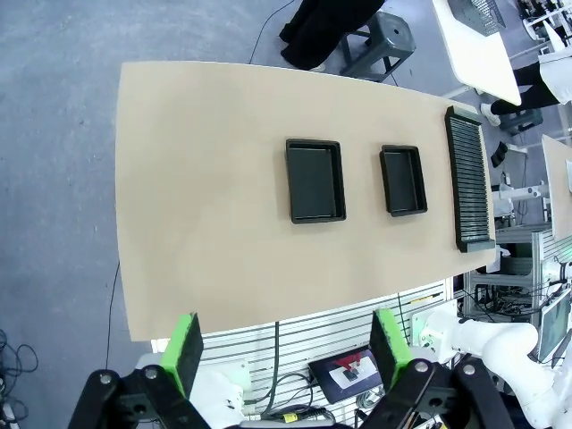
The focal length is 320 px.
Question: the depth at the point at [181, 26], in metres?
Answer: 1.485m.

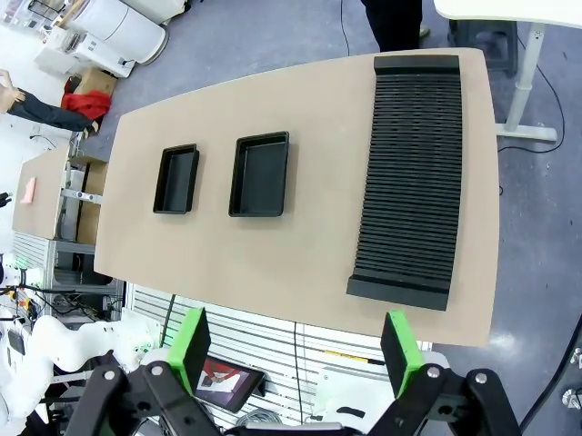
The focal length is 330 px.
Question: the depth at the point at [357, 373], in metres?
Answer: 0.698m.

